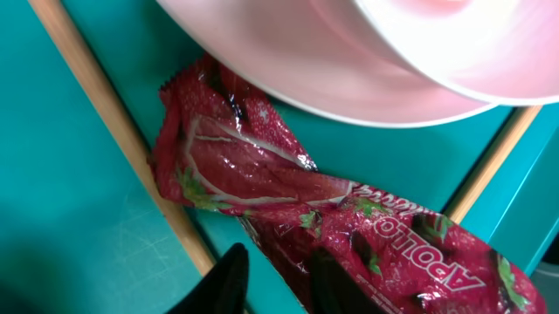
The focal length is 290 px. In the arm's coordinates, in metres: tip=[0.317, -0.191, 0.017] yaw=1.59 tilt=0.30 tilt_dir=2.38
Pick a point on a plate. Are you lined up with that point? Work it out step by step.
Plate: pixel (274, 39)
Going straight down, the gripper lands at: (277, 258)
Error right in the image ≈ 0.002 m
Error up in the image ≈ 0.071 m
Image right, in the arm's axes = (cos(yaw), sin(yaw)) = (cos(1.59), sin(1.59)) = (-0.019, 1.000)
Image up, in the arm's axes = (-sin(yaw), cos(yaw)) = (-1.000, -0.019)
Move = error right · image right + error up · image up = 0.002 · (-0.019, 1.000) + 0.071 · (-1.000, -0.019) = (-0.071, 0.001) m
Target = tip + move = (0.317, -0.191) + (-0.071, 0.001) = (0.246, -0.190) m
Distance to move = √((-0.071)² + 0.001²) = 0.071 m
Lined up (within 0.02 m)? 0.071 ≥ 0.02, so no
